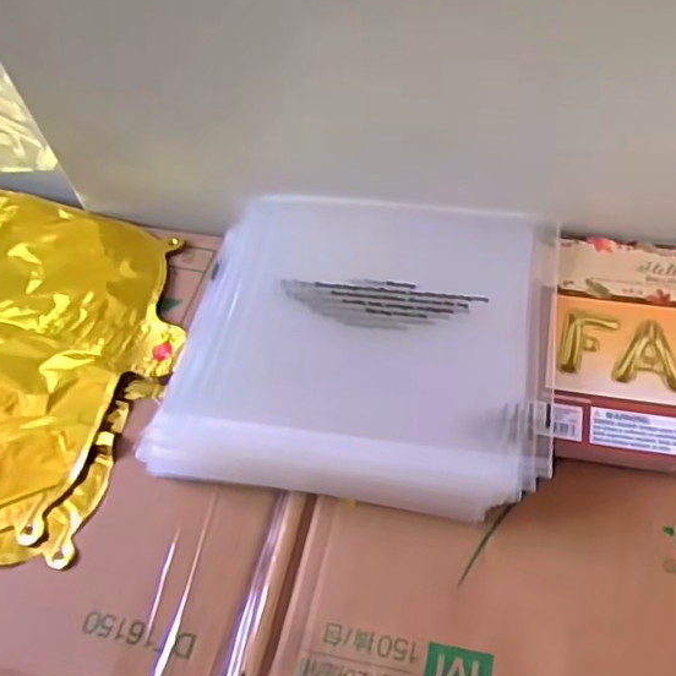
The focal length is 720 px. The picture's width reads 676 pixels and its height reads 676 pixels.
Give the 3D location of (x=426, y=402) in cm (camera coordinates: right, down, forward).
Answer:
(5.4, 3.9, 43.3)

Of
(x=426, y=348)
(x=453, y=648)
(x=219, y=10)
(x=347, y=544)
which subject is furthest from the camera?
(x=219, y=10)

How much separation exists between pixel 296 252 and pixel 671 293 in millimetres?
250

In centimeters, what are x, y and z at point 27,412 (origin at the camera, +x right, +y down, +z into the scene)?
(-20.6, 5.0, 48.8)

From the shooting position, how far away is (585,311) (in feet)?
1.495

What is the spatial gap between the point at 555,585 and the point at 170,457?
0.226 metres

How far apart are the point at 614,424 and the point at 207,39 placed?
1.287 feet

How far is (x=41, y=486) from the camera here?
1.471ft

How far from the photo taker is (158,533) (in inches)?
16.71

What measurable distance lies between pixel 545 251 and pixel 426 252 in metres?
0.081

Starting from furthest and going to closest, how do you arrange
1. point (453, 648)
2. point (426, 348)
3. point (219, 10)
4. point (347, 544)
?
point (219, 10), point (426, 348), point (347, 544), point (453, 648)

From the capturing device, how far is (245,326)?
47.2cm

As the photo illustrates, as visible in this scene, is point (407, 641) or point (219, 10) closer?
point (407, 641)

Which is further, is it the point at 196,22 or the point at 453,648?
the point at 196,22

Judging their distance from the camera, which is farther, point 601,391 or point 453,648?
point 601,391

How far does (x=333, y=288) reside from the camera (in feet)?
1.599

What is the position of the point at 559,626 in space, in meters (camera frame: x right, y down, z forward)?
(0.115, 0.151, 0.367)

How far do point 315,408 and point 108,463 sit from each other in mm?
136

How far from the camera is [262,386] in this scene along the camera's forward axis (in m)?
0.444

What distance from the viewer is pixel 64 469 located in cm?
45.3

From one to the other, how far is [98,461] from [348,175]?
31.4 centimetres

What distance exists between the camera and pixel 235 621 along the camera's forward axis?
0.391m

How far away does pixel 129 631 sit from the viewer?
0.395 metres
